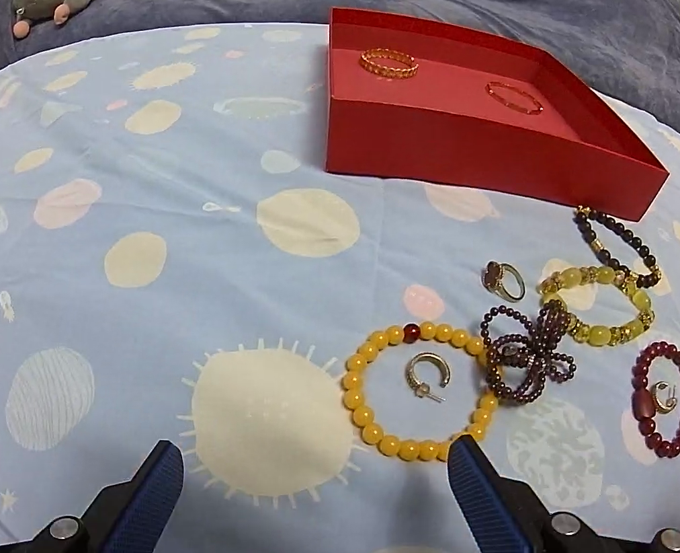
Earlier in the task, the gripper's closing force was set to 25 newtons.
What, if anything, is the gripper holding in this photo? The gripper isn't holding anything.
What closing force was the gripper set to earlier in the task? It was set to 25 newtons.
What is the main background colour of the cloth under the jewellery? The cloth is mainly light blue.
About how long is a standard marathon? About 42.2 kilometres
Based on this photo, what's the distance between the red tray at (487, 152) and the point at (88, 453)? About 248 mm
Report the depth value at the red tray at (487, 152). About 224 mm
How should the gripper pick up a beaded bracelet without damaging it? Grip gently and lift slowly.
